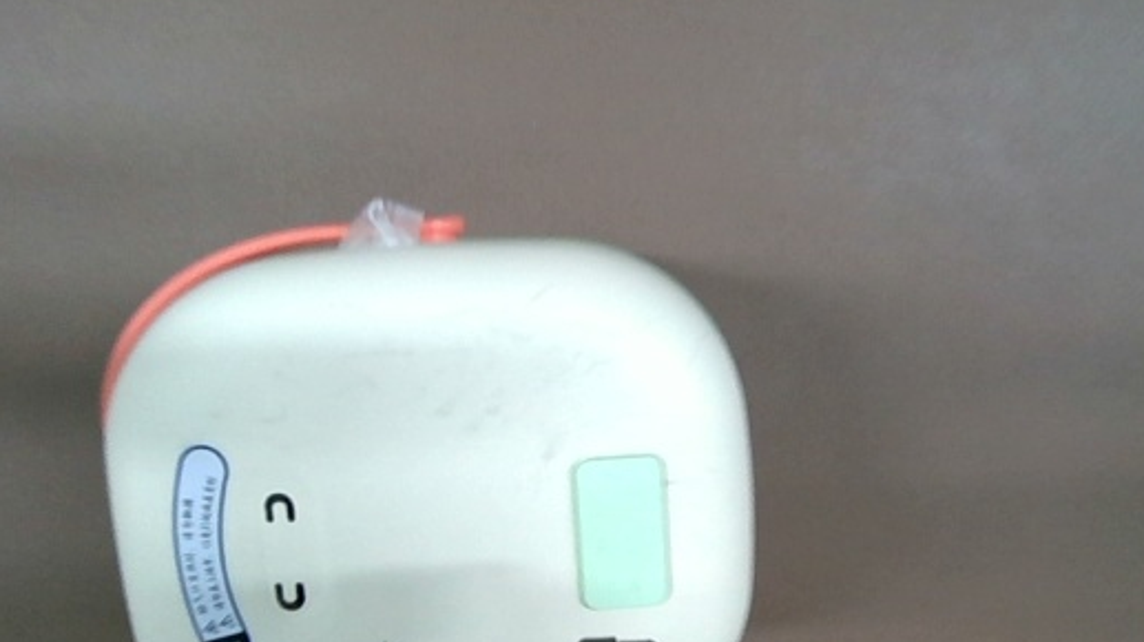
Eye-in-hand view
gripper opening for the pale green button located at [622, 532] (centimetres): 2.5
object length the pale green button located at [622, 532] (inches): 1.6
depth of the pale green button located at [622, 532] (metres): 0.224
